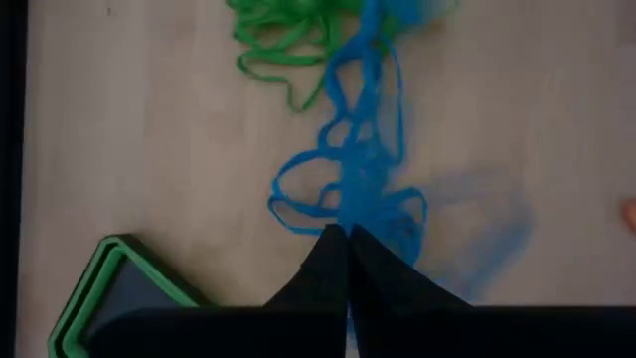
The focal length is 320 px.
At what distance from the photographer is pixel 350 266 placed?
8.2 cm

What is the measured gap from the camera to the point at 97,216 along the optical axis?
252mm

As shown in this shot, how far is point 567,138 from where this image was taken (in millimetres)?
172

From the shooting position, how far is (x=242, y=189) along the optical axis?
0.22 metres

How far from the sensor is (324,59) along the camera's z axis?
0.21 m

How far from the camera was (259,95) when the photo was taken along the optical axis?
0.715 ft

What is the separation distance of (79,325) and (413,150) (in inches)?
10.71

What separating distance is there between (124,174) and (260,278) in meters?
0.14

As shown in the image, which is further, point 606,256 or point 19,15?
point 19,15

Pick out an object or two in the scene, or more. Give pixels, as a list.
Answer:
- green rubber bands [283,40]
- blue rubber bands [359,179]

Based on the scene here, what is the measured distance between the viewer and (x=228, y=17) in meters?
0.23

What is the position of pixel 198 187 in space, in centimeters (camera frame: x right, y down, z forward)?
(-8.7, 0.4, 22.9)

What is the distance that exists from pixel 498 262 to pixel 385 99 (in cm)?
11.4

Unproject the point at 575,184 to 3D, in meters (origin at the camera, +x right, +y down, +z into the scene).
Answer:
(0.137, 0.001, 0.170)

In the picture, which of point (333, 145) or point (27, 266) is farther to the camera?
point (27, 266)

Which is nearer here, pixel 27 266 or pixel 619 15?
pixel 619 15

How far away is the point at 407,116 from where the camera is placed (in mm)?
193

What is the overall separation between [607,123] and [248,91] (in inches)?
8.24
